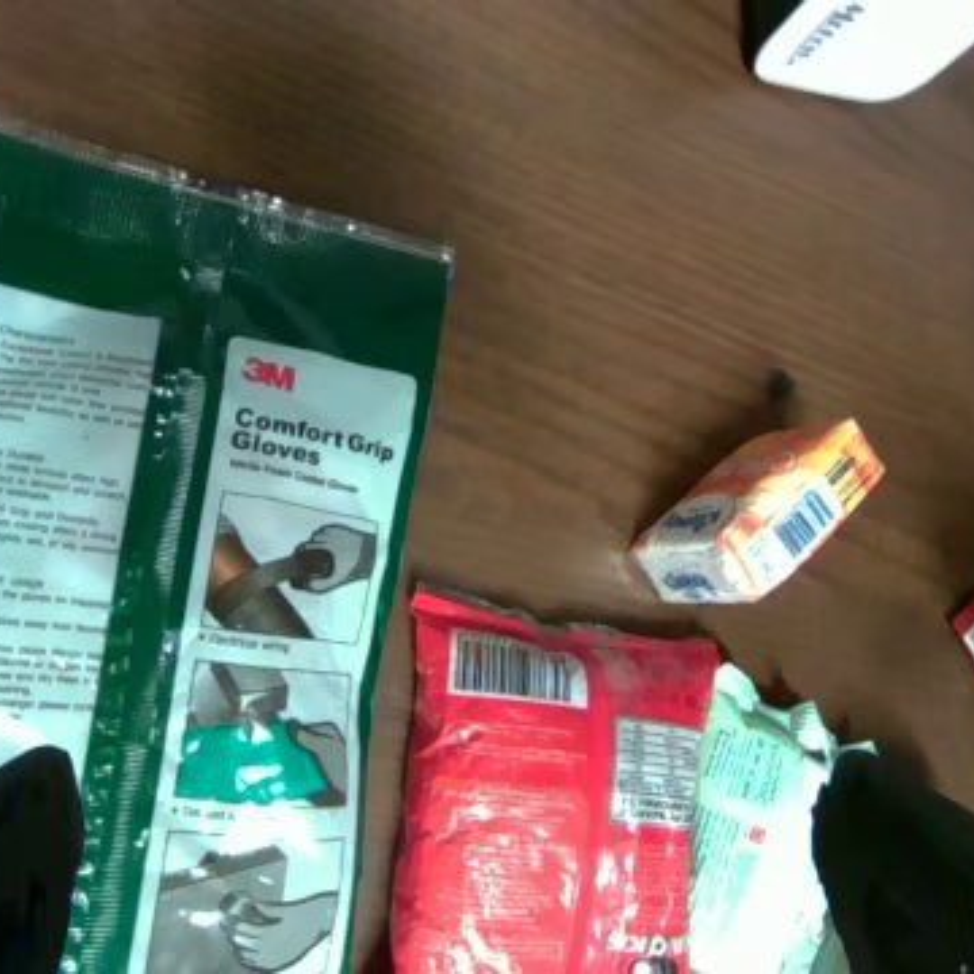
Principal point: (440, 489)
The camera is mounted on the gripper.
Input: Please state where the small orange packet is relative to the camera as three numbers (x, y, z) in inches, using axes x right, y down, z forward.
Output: (4.2, 0.1, 11.0)
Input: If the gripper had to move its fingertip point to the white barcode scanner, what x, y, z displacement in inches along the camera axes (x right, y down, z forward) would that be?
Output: (6.2, -8.0, 9.5)
